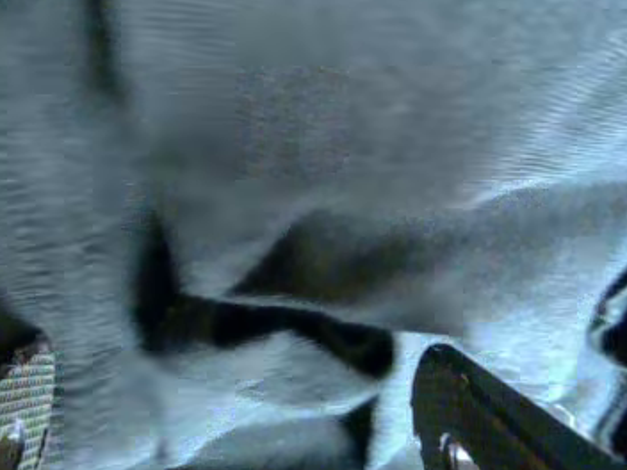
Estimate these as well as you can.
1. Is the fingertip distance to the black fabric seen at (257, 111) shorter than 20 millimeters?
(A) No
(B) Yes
A
